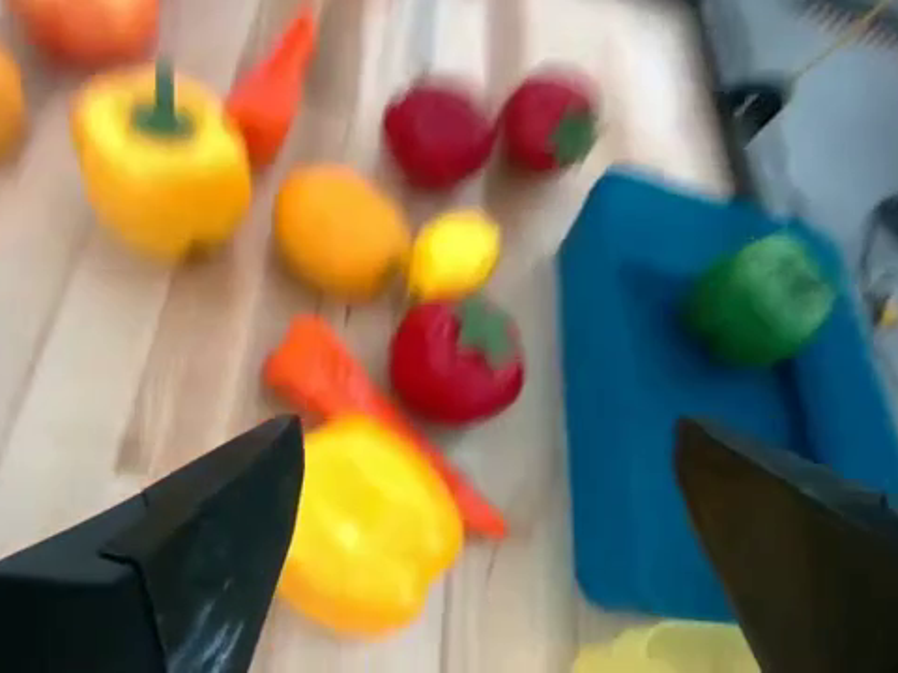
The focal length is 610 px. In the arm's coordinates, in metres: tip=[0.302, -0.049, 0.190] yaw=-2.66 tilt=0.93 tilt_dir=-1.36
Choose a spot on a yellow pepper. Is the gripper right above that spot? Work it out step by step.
Yellow pepper: at (376, 539)
Spot straight below the gripper: (338, 569)
Gap right in the picture ~ 0.013 m
Gap up in the picture ~ 0.011 m
Picture right, in the arm's axes = (cos(yaw), sin(yaw)) = (cos(-2.66), sin(-2.66)) = (-0.886, -0.463)
Picture up, in the arm's axes = (-sin(yaw), cos(yaw)) = (0.463, -0.886)
Move = gap right * picture right + gap up * picture up = 0.013 * (-0.886, -0.463) + 0.011 * (0.463, -0.886) = (-0.006, -0.016) m
Goal = tip + move = (0.302, -0.049) + (-0.006, -0.016) = (0.296, -0.065) m
Length of the move = sqrt((-0.006)**2 + (-0.016)**2) = 0.017 m
Lined up (within 0.02 m)? 0.017 < 0.02, so yes
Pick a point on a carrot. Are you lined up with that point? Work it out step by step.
Carrot: at (315, 372)
Spot straight below the gripper: (338, 569)
Gap right in the picture ~ -0.013 m
Gap up in the picture ~ 0.092 m
Picture right, in the arm's axes = (cos(yaw), sin(yaw)) = (cos(-2.66), sin(-2.66)) = (-0.886, -0.463)
Picture up, in the arm's axes = (-sin(yaw), cos(yaw)) = (0.463, -0.886)
Move = gap right * picture right + gap up * picture up = -0.013 * (-0.886, -0.463) + 0.092 * (0.463, -0.886) = (0.054, -0.075) m
Goal = tip + move = (0.302, -0.049) + (0.054, -0.075) = (0.356, -0.124) m
Length of the move = sqrt(0.054**2 + (-0.075)**2) = 0.092 m
Lined up (within 0.02 m)? 0.092 >= 0.02, so no
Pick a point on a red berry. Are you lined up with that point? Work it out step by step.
Red berry: at (438, 131)
Spot straight below the gripper: (338, 569)
Gap right in the picture ~ 0.038 m
Gap up in the picture ~ 0.246 m
Picture right, in the arm's axes = (cos(yaw), sin(yaw)) = (cos(-2.66), sin(-2.66)) = (-0.886, -0.463)
Picture up, in the arm's axes = (-sin(yaw), cos(yaw)) = (0.463, -0.886)
Move = gap right * picture right + gap up * picture up = 0.038 * (-0.886, -0.463) + 0.246 * (0.463, -0.886) = (0.080, -0.236) m
Goal = tip + move = (0.302, -0.049) + (0.080, -0.236) = (0.382, -0.285) m
Length of the move = sqrt(0.080**2 + (-0.236)**2) = 0.249 m
Lined up (within 0.02 m)? 0.249 >= 0.02, so no
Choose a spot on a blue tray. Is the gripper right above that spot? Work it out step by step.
Blue tray: at (651, 234)
Spot straight below the gripper: (338, 569)
Gap right in the picture ~ 0.201 m
Gap up in the picture ~ 0.233 m
Picture right, in the arm's axes = (cos(yaw), sin(yaw)) = (cos(-2.66), sin(-2.66)) = (-0.886, -0.463)
Picture up, in the arm's axes = (-sin(yaw), cos(yaw)) = (0.463, -0.886)
Move = gap right * picture right + gap up * picture up = 0.201 * (-0.886, -0.463) + 0.233 * (0.463, -0.886) = (-0.070, -0.300) m
Goal = tip + move = (0.302, -0.049) + (-0.070, -0.300) = (0.232, -0.349) m
Length of the move = sqrt((-0.070)**2 + (-0.300)**2) = 0.308 m
Lined up (within 0.02 m)? 0.308 >= 0.02, so no
